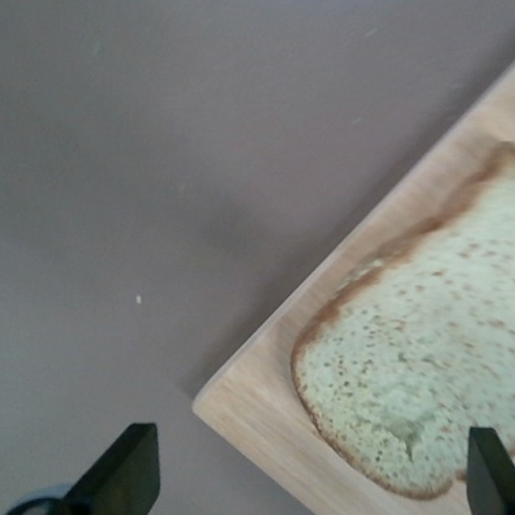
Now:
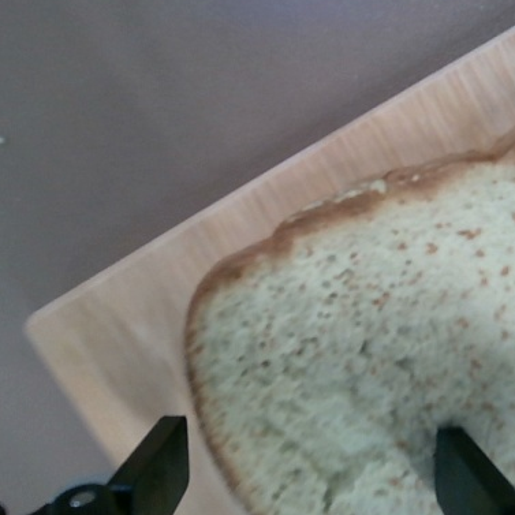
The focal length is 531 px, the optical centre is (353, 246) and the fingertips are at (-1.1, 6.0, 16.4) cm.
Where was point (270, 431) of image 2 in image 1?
[361, 422]
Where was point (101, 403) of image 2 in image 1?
[252, 443]
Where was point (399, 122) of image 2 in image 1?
[378, 219]
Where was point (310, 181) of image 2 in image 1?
[336, 268]
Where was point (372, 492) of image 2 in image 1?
[434, 439]
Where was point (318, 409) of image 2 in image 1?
[386, 400]
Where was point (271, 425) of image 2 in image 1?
[361, 418]
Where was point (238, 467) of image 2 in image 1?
[349, 449]
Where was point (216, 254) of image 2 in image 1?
[295, 332]
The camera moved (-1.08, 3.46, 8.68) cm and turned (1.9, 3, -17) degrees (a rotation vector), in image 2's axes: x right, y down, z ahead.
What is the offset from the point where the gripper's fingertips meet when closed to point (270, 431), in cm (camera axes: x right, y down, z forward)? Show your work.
Same point in image 1: (361, 422)
Lens distortion: small
With the camera's turn undone = (361, 422) rotated by (-1.9, -3, 17) degrees = (278, 433)
Parallax in x = 278 - 270 = 8 px, too small to triangulate
Depth by eye ≈ 14.7 cm
Right of the camera = (x - centre x) × depth / focal length = (270 - 353) × 14.7 / 531 = -2.3 cm
Down from the camera = (y - centre y) × depth / focal length = (431 - 246) × 14.7 / 531 = 5.1 cm
Offset = (right, down, depth) - fingertips = (-2.3, 5.1, 14.7) - (-1.1, 6.0, 16.4) = (-1.2, -0.9, -1.7) cm
Would the fingertips close on that exact spot? maybe
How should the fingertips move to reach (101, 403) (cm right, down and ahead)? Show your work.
Same point in image 1: (252, 443)
Lens distortion: small
With the camera's turn undone = (252, 443) rotated by (-1.9, -3, 17) degrees = (164, 422)
Parallax in x = 164 - 101 = 63 px
Pixels from centre = 164 - 353 = -189 px
Depth = (focal length × move right - pixels from centre × move ahead) / parallax = (531 × (-1.08) - (-189) × 8.68) / 63 = (-573.48 - (-1640.52)) / 63 = 1067.04 / 63 = 16.9 cm
Right of the camera = (x - centre x) × depth / focal length = (101 - 353) × 16.9 / 531 = -8.0 cm
Down from the camera = (y - centre y) × depth / focal length = (403 - 246) × 16.9 / 531 = 5.0 cm
Offset = (right, down, depth) - fingertips = (-8.0, 5.0, 16.9) - (-1.1, 6.0, 16.4) = (-6.9, -1.0, 0.5) cm
Would the fingertips close on that exact spot? no
